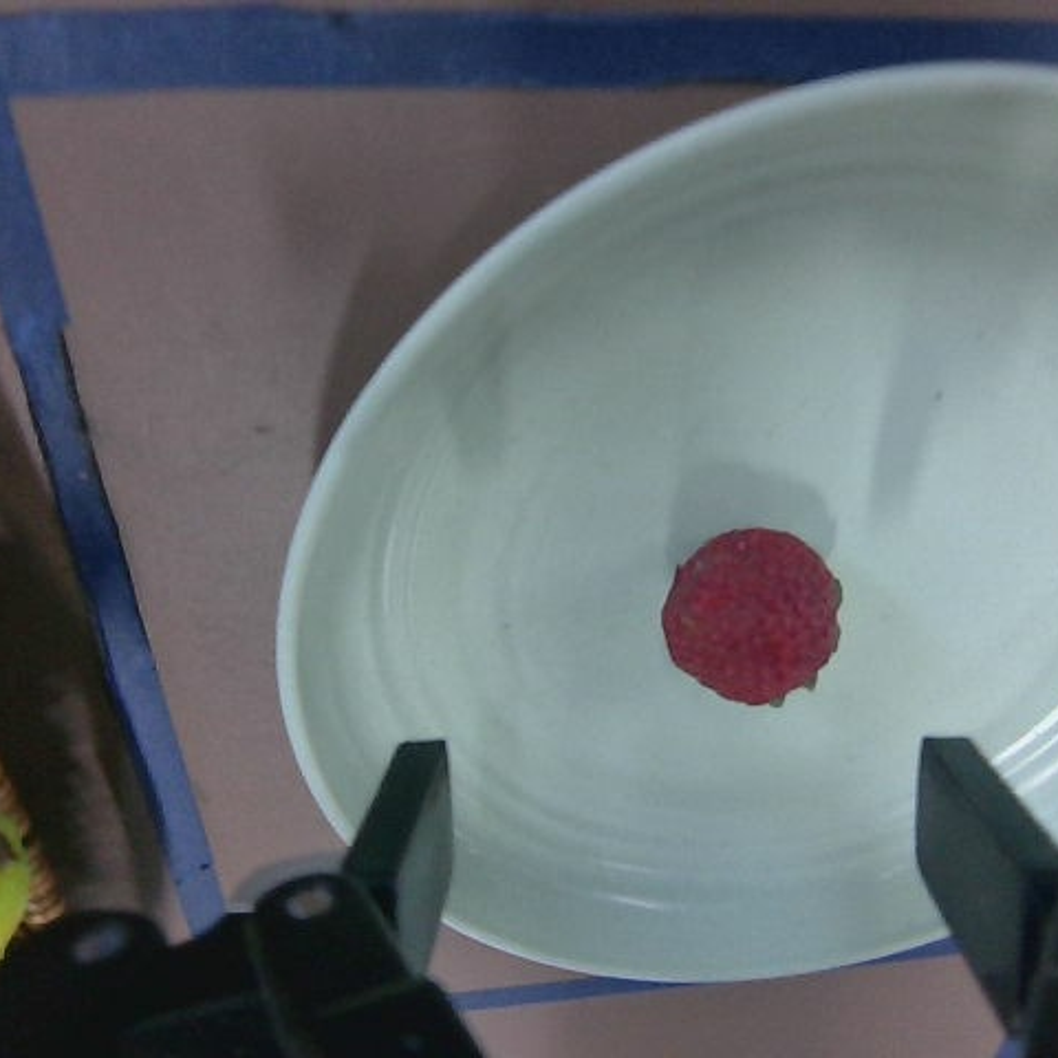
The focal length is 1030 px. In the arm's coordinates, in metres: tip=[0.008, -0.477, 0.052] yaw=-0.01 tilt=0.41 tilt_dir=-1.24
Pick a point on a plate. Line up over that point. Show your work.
Plate: at (953, 325)
Where the gripper would land: (640, 603)
Offset right in the image: about 0.052 m
Offset up in the image: about 0.052 m
Image right, in the arm's axes = (cos(yaw), sin(yaw)) = (cos(-0.01), sin(-0.01)) = (1.000, -0.010)
Image up, in the arm's axes = (-sin(yaw), cos(yaw)) = (0.010, 1.000)
Move = offset right * image right + offset up * image up = 0.052 * (1.000, -0.010) + 0.052 * (0.010, 1.000) = (0.053, 0.051) m
Goal = tip + move = (0.008, -0.477) + (0.053, 0.051) = (0.061, -0.426) m
Distance to move = sqrt(0.053^2 + 0.051^2) = 0.074 m
Lined up before moving (within 0.02 m)? 0.074 >= 0.02, so no
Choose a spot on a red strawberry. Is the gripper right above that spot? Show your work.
Red strawberry: at (752, 600)
Where the gripper would land: (640, 603)
Offset right in the image: about 0.019 m
Offset up in the image: about 0.003 m
Image right, in the arm's axes = (cos(yaw), sin(yaw)) = (cos(-0.01), sin(-0.01)) = (1.000, -0.010)
Image up, in the arm's axes = (-sin(yaw), cos(yaw)) = (0.010, 1.000)
Move = offset right * image right + offset up * image up = 0.019 * (1.000, -0.010) + 0.003 * (0.010, 1.000) = (0.019, 0.003) m
Goal = tip + move = (0.008, -0.477) + (0.019, 0.003) = (0.027, -0.474) m
Distance to move = sqrt(0.019^2 + 0.003^2) = 0.019 m
Lined up (within 0.02 m)? 0.019 < 0.02, so yes
